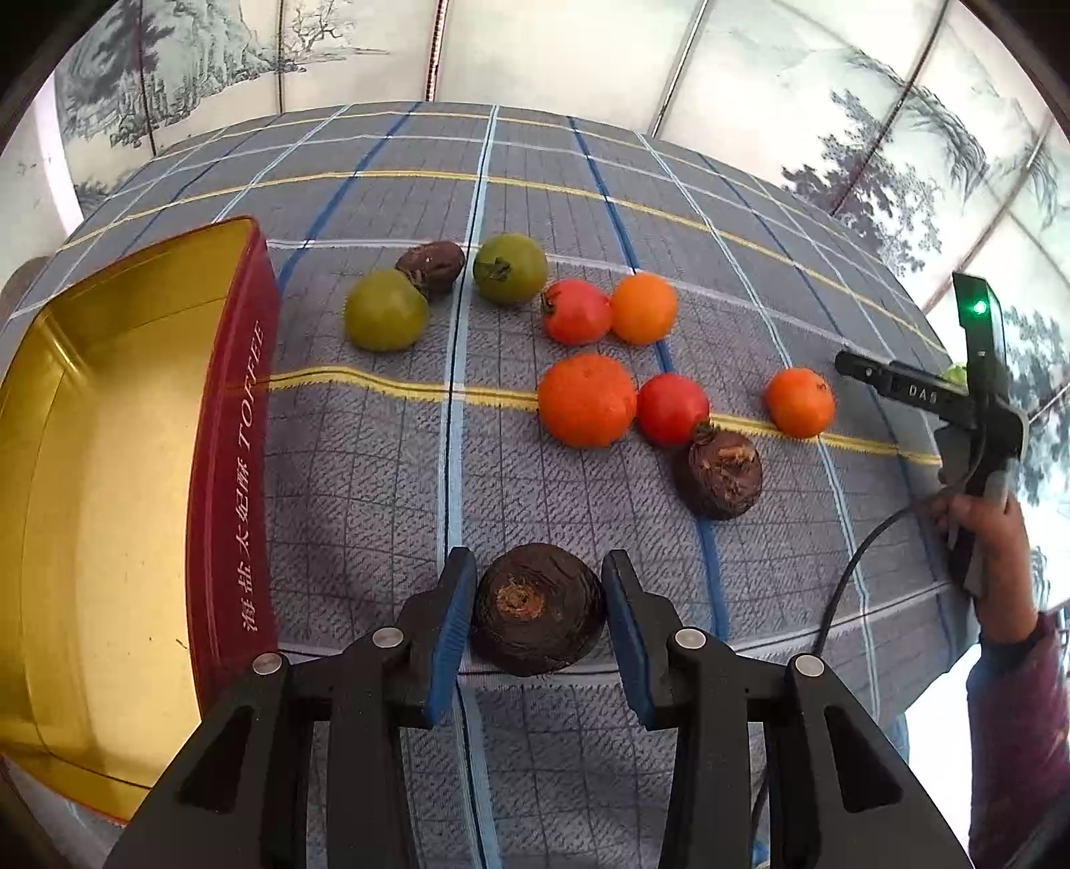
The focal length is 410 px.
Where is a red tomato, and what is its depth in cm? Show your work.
Location: (674, 402)
Edge pixels: (642, 386), (694, 428)
Apparent span = sqrt((694 - 642)^2 + (428 - 386)^2) = 67 px
Actual span ≈ 2.7 cm
Distance from the camera = focal length * actual span / apparent span = 410 * 2.7 / 67 = 16.5 cm
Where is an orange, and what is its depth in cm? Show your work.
Location: (588, 400)
Edge pixels: (537, 404), (636, 396)
Apparent span = sqrt((636 - 537)^2 + (404 - 396)^2) = 99 px
Actual span ≈ 3.7 cm
Distance from the camera = focal length * actual span / apparent span = 410 * 3.7 / 99 = 15.3 cm
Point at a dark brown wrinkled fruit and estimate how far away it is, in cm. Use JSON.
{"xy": [540, 607], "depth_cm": 10.4}
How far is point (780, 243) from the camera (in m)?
0.348
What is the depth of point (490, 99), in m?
0.614
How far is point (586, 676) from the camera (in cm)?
11.8
